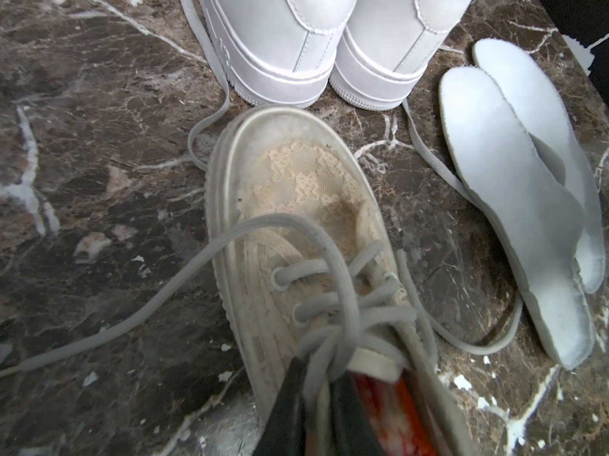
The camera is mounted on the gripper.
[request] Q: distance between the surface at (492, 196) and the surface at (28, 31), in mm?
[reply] Approximately 338 mm
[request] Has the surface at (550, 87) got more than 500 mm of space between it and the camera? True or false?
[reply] False
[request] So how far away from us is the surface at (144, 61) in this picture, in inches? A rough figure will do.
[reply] Approximately 7 in
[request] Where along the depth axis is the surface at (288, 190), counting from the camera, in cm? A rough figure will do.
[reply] Approximately 13 cm
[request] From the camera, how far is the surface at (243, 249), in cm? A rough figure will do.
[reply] Approximately 10 cm
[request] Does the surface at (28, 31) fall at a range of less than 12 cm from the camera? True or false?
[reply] False
